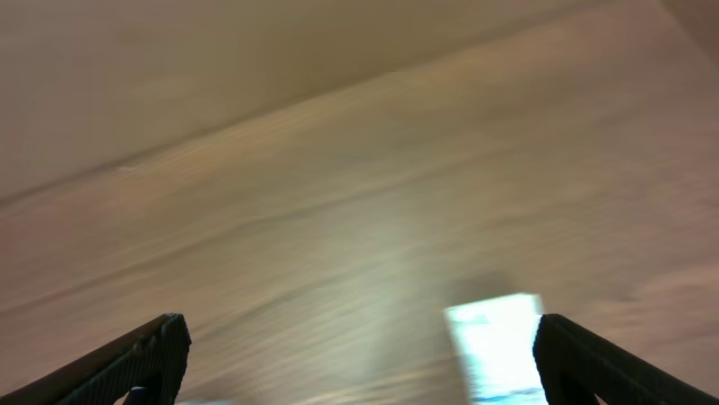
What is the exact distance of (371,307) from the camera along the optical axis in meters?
0.41

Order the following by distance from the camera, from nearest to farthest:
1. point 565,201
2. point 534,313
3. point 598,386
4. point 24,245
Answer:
point 598,386, point 534,313, point 565,201, point 24,245

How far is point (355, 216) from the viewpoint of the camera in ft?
1.49

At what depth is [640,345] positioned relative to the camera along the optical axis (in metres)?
0.37

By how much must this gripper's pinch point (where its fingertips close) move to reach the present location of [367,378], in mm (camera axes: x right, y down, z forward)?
(13, 155, 295)

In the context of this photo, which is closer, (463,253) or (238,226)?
(463,253)

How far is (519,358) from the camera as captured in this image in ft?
1.12

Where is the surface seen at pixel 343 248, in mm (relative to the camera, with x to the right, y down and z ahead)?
(-16, 57, 441)

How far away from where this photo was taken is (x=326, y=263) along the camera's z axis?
0.44m

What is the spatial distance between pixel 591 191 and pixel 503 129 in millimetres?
126

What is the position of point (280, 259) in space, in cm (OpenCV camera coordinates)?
(-9.3, 7.1, 44.6)

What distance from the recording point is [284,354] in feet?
1.34

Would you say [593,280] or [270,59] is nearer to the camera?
[593,280]

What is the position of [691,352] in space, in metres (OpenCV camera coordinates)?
(0.334, 0.151, 0.361)

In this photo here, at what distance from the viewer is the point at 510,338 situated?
13.76 inches

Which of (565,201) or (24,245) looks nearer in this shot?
(565,201)

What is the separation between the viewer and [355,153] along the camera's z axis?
1.581 feet

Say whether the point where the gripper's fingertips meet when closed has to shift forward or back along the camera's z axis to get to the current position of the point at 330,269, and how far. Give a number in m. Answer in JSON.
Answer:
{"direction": "forward", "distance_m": 0.339}

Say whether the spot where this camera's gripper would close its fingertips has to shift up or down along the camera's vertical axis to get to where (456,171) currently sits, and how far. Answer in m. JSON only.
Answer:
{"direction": "up", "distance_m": 0.071}

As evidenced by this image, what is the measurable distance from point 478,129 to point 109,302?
51.7 centimetres

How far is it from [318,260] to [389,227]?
0.09 m

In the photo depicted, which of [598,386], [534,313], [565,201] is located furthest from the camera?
[565,201]

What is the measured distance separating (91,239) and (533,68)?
2.103ft

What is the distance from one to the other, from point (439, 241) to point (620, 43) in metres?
0.37

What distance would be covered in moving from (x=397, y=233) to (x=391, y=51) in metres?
0.26

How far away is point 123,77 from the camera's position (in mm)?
421

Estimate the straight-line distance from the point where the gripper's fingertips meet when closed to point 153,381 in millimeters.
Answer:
48
